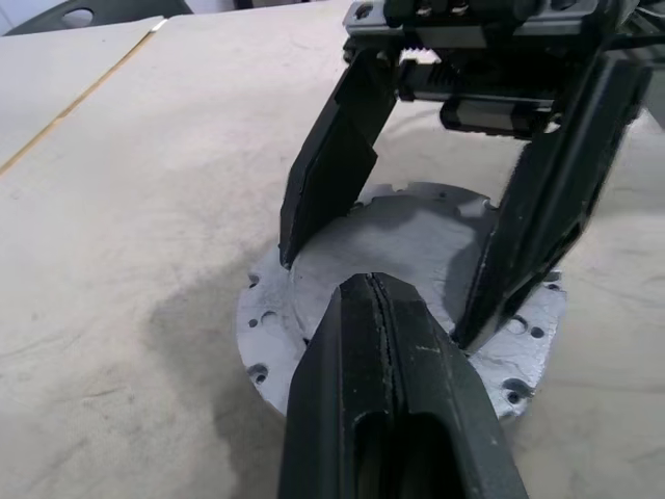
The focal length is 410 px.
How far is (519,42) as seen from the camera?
102 millimetres

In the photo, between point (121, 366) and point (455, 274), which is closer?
point (455, 274)

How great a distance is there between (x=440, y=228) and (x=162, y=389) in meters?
0.110

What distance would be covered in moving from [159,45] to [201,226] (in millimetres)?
302

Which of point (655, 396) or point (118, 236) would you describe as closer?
point (655, 396)

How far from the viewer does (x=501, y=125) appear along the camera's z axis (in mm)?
126

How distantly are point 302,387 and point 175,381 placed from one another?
98 mm

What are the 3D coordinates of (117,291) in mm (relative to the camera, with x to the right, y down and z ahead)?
(-95, 18, 179)

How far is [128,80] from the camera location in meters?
0.355

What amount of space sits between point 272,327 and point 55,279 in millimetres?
136

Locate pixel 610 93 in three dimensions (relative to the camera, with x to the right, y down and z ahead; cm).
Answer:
(6.1, -3.5, 8.9)

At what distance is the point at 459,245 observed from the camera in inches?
4.79

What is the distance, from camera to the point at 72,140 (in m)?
0.292

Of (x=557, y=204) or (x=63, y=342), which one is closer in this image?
(x=557, y=204)

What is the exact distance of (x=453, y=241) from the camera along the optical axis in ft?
0.404

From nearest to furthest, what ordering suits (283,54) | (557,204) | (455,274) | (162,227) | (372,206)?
1. (557,204)
2. (455,274)
3. (372,206)
4. (162,227)
5. (283,54)

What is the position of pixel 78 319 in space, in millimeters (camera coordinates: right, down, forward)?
(-108, 30, 171)

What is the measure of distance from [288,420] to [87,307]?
6.01 inches

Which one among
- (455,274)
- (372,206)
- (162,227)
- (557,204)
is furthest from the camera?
(162,227)

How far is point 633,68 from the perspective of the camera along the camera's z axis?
88 mm

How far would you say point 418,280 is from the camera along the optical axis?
11.5cm

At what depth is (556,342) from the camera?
0.129 m

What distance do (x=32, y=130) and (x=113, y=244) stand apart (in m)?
0.194
